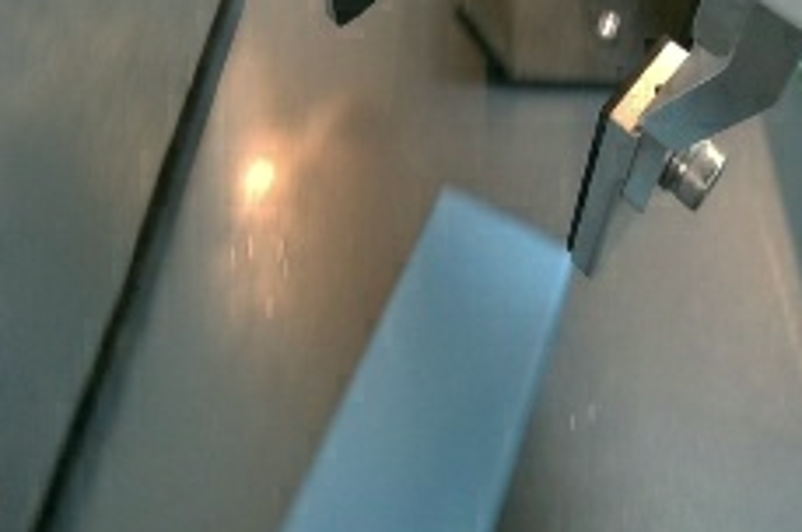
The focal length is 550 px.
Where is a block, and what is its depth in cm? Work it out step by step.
Position in the image: (390, 530)
Opposite edges: (351, 388), (513, 464)
Apparent span = √((513 − 351)² + (464 − 388)²) = 179 px
True span ≈ 4.8 cm
Depth = focal length × true span ÷ apparent span = 550 × 4.8 ÷ 179 = 14.7 cm
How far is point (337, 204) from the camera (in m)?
0.229
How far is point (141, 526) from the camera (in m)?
0.171
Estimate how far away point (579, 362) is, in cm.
19.4
